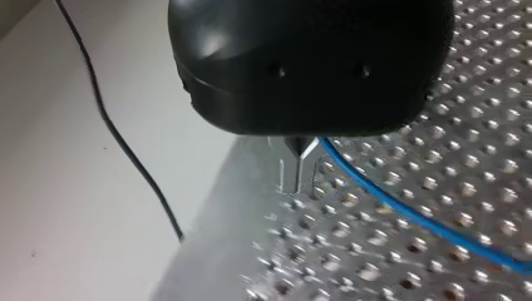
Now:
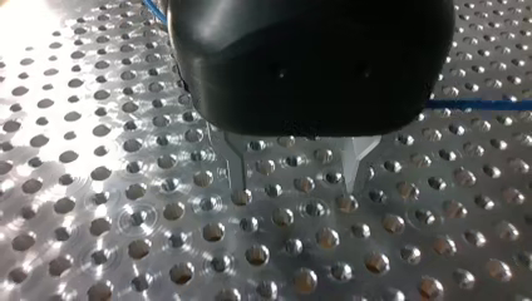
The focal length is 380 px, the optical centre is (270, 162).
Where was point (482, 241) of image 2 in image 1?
out of view
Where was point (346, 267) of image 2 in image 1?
out of view
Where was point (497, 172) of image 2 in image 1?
out of view
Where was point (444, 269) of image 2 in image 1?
out of view
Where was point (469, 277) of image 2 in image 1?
out of view
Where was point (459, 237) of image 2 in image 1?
out of view
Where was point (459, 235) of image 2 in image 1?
out of view
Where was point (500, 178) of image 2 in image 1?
out of view
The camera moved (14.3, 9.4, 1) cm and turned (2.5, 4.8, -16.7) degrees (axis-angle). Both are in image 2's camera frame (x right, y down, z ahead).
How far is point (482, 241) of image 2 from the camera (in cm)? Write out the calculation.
Same point in image 1: out of view, so can't triangulate
Depth by eye ~ 15.1 cm
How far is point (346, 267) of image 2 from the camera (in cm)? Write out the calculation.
Same point in image 1: out of view, so can't triangulate
Depth by eye ~ 14.3 cm
